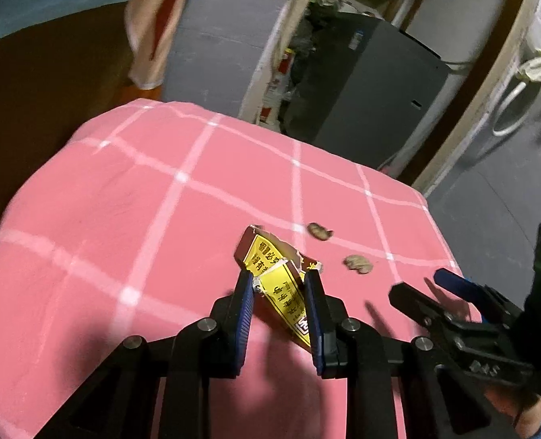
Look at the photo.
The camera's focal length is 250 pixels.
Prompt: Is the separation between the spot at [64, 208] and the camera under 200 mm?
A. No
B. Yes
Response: B. Yes

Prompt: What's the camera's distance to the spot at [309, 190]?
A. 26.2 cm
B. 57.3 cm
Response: A. 26.2 cm

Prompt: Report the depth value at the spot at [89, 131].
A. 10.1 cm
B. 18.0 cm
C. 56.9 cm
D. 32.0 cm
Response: B. 18.0 cm

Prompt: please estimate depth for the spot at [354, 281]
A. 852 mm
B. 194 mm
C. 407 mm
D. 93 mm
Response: B. 194 mm

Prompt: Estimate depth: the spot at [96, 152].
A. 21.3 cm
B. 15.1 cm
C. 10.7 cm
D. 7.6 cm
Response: B. 15.1 cm

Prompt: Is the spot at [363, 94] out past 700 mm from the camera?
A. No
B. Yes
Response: B. Yes

